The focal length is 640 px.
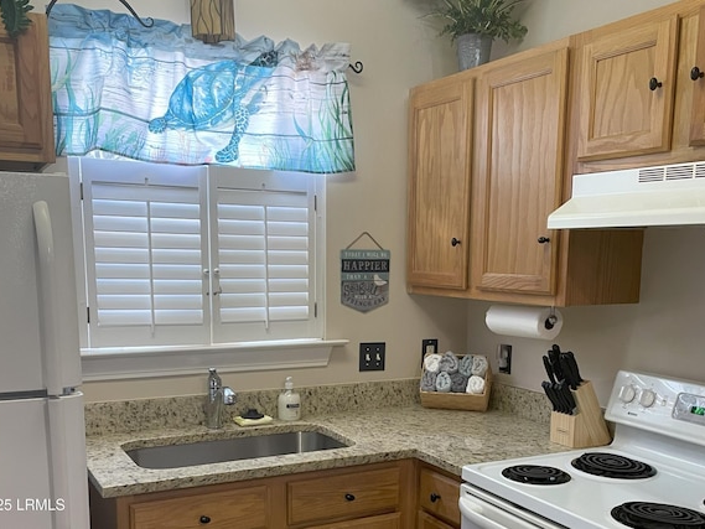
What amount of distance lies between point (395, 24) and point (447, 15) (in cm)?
25

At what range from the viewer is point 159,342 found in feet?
7.72

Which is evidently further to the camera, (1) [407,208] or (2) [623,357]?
(1) [407,208]

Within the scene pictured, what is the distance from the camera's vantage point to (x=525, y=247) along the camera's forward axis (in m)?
2.12

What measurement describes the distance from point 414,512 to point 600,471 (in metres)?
0.66

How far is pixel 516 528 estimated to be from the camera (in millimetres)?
1690

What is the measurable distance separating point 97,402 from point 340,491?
2.96 feet

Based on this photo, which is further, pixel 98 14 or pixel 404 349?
pixel 404 349

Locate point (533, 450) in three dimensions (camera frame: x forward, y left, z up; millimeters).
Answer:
(2096, -593, -609)

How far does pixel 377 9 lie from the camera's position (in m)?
2.65

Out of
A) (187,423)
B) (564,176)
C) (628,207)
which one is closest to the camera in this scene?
(628,207)

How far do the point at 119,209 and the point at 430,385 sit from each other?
1.40 meters

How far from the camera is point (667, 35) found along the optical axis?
1.69 meters

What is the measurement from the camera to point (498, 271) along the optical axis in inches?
88.4

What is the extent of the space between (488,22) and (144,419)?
77.2 inches

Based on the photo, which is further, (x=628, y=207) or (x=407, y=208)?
(x=407, y=208)

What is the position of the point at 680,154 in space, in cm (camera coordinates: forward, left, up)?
(169, -87, 29)

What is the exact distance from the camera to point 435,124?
101 inches

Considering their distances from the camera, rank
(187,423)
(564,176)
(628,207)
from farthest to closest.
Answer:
(187,423), (564,176), (628,207)

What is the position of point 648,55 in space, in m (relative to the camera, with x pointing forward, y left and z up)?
(1.74, -0.81, 0.57)

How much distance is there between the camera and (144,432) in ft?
7.50

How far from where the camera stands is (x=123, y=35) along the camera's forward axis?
2.17m

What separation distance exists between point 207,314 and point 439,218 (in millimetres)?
969
